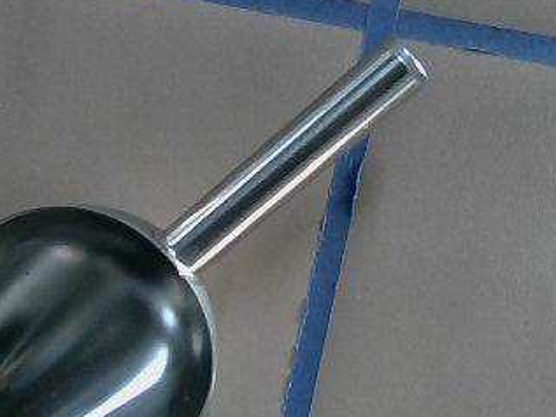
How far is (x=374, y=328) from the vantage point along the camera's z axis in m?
0.30

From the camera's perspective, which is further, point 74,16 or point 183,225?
point 74,16

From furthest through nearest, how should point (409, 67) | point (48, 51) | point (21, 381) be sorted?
point (48, 51) → point (21, 381) → point (409, 67)

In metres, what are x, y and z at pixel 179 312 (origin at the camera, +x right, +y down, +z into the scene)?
(-0.033, 0.035, 0.269)

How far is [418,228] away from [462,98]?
49 mm

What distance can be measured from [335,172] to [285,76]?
4.0cm

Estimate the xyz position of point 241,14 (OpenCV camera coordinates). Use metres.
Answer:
(-0.014, -0.071, 0.302)

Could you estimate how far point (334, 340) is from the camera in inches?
11.97

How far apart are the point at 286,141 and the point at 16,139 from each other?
111 mm

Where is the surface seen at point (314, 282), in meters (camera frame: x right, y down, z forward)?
(0.014, 0.028, 0.303)

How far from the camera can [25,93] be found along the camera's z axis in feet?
0.98

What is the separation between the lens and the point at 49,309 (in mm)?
270

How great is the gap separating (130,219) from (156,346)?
0.149ft

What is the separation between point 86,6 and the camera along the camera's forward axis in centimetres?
30.1

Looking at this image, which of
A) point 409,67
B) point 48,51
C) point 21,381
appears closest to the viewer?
point 409,67

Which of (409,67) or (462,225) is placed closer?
(409,67)

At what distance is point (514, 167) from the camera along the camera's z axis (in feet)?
1.00

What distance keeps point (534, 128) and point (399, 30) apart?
2.37 inches

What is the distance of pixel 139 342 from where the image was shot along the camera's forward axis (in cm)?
27.2

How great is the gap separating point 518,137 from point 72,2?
0.17 metres

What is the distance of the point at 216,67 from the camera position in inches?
11.90

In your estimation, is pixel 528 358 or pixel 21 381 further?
pixel 528 358

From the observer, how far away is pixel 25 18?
300 millimetres
